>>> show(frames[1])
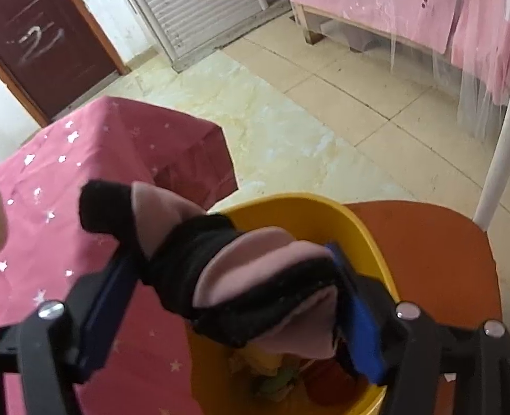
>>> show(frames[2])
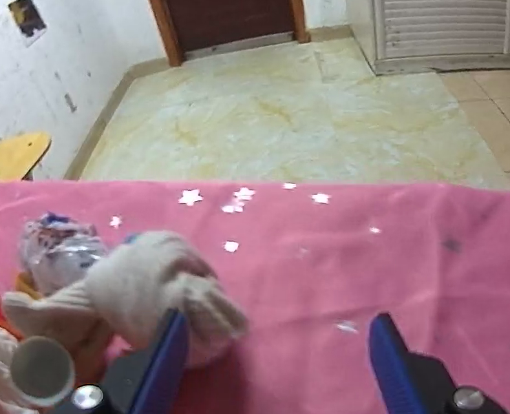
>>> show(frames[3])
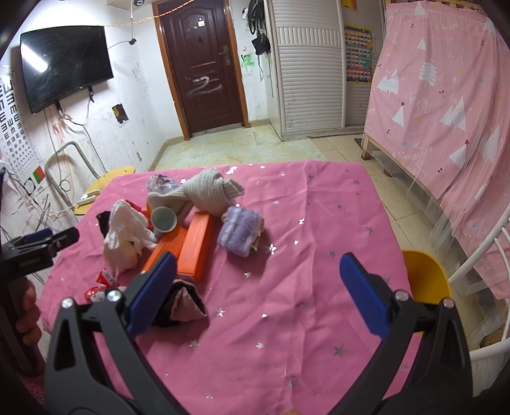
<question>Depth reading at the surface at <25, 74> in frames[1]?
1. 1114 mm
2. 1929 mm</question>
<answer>2. 1929 mm</answer>
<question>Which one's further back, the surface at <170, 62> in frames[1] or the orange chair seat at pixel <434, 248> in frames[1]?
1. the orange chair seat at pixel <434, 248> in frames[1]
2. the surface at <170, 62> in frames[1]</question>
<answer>2. the surface at <170, 62> in frames[1]</answer>
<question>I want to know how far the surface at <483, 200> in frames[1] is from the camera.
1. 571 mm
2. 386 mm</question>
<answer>2. 386 mm</answer>
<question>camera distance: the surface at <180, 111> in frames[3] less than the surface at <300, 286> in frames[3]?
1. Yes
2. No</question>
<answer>2. No</answer>
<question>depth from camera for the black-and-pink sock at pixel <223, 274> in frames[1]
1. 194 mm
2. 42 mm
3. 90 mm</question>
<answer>3. 90 mm</answer>
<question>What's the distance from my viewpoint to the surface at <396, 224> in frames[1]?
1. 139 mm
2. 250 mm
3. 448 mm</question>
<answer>3. 448 mm</answer>
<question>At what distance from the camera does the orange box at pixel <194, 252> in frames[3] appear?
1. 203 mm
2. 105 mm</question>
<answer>1. 203 mm</answer>
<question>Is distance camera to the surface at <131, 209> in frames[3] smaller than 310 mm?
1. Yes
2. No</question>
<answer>1. Yes</answer>
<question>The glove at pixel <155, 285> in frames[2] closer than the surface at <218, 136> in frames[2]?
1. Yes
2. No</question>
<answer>1. Yes</answer>
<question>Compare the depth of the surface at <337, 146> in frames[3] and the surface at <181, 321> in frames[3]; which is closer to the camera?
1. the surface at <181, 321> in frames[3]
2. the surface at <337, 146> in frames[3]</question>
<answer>1. the surface at <181, 321> in frames[3]</answer>
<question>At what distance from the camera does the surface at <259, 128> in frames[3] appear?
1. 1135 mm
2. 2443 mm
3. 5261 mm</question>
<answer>2. 2443 mm</answer>
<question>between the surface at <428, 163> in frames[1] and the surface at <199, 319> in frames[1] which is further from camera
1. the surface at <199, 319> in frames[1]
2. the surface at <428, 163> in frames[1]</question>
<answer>2. the surface at <428, 163> in frames[1]</answer>
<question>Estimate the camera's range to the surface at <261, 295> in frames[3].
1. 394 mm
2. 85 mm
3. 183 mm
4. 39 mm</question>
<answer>3. 183 mm</answer>
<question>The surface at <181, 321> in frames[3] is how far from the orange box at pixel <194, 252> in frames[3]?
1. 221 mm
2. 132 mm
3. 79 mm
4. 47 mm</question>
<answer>3. 79 mm</answer>
